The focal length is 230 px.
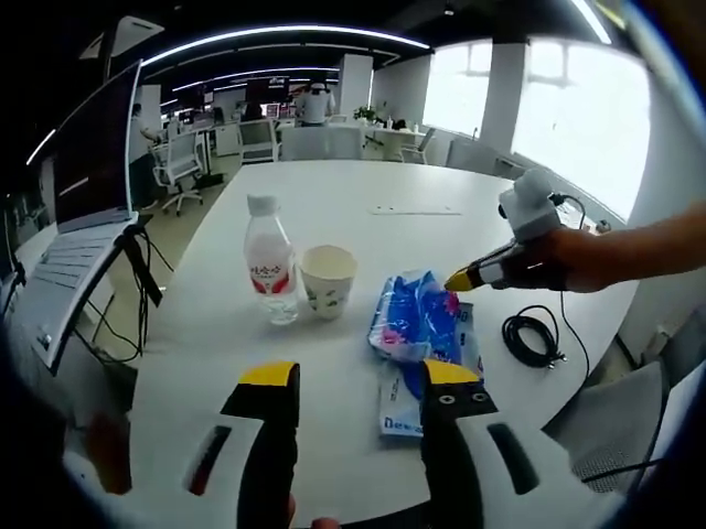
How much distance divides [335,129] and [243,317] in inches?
44.00

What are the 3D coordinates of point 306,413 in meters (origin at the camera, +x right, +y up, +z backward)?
(-0.057, -0.159, -0.204)

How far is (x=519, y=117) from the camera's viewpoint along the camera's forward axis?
1986mm

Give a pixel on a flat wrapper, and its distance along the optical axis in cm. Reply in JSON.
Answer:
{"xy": [403, 408], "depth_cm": 20.9}

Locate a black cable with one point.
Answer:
[533, 341]

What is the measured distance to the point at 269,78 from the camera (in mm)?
2282

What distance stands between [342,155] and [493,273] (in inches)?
43.40

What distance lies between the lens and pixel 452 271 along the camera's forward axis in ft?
1.393

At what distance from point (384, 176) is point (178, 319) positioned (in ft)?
2.750

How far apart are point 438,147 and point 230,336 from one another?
13.916 ft

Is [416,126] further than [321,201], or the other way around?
[416,126]

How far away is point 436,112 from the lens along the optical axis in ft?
11.835

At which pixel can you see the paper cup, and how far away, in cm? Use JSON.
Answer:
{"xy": [327, 281], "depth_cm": 26.2}

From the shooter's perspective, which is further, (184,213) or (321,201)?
(184,213)

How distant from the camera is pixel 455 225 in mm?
592

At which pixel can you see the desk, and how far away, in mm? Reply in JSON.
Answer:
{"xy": [364, 237], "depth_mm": 491}

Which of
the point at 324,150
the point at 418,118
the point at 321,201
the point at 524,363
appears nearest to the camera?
the point at 524,363

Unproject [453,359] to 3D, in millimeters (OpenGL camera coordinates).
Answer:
(119, -123, -261)

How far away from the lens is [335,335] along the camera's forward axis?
0.293 m

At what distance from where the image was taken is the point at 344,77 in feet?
14.913

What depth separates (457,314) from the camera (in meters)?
0.312

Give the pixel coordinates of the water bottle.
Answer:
(268, 265)
